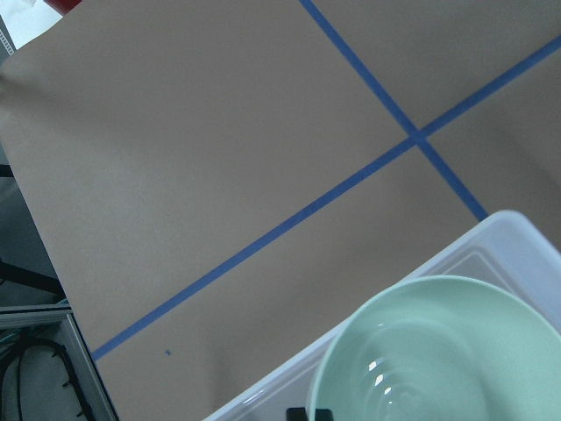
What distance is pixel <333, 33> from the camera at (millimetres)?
Pixel <333, 33> appears at a camera distance of 416 millimetres.

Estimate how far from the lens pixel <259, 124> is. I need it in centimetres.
From the lens, pixel <259, 124> is about 42 centimetres away.

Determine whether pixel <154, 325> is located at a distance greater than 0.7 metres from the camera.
nope

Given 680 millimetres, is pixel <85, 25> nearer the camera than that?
yep

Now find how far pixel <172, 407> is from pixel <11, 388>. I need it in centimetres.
A straight line from pixel <11, 388> to pixel <172, 407> would be 114 centimetres long.

